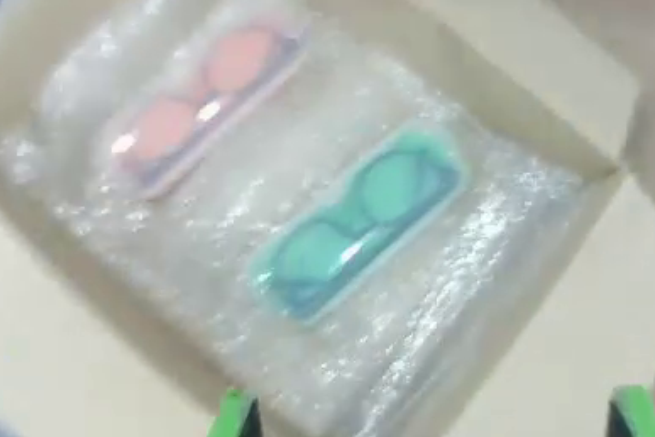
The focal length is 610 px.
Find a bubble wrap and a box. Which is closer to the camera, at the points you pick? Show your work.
Bubble wrap: at (339, 371), depth ≈ 41.0 cm
Box: at (92, 378), depth ≈ 30.7 cm
Comparison: 30.7 < 41.0
Closer: box
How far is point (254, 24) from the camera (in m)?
0.433
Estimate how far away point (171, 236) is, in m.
0.409
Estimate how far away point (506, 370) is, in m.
0.322
